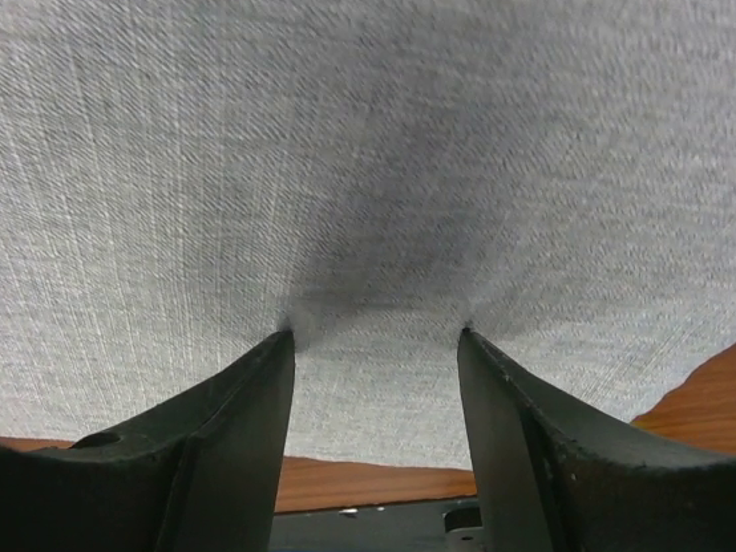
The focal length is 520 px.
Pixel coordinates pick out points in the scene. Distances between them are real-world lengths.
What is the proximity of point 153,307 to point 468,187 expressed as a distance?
9.0 cm

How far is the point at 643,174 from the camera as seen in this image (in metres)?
0.108

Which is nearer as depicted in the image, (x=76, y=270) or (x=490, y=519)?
(x=490, y=519)

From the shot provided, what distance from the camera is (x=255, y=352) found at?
4.96 inches

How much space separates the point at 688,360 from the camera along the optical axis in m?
0.160

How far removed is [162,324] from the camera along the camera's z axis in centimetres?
14.8

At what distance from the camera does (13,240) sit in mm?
125

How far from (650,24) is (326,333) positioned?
0.105 m

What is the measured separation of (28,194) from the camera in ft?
0.374

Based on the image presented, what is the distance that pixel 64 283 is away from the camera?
0.445ft

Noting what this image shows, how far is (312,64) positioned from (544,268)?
74 mm

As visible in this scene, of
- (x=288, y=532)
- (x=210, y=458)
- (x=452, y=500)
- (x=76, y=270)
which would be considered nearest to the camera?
(x=210, y=458)

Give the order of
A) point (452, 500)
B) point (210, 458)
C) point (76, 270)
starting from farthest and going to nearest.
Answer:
point (452, 500)
point (76, 270)
point (210, 458)

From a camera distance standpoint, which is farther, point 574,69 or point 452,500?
point 452,500

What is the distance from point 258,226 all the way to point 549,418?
0.241 ft

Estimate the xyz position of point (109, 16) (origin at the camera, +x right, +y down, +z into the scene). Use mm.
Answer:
(-42, -42, 85)

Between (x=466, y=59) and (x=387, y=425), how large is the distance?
138 millimetres

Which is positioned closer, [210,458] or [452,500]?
[210,458]

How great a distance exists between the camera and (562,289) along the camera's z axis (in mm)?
135

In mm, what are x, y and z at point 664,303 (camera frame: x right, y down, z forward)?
(80, 7, 139)

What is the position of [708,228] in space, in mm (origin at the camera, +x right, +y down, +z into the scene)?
(80, -11, 119)

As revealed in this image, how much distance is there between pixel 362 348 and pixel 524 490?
77mm

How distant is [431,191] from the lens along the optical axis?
11.1 centimetres
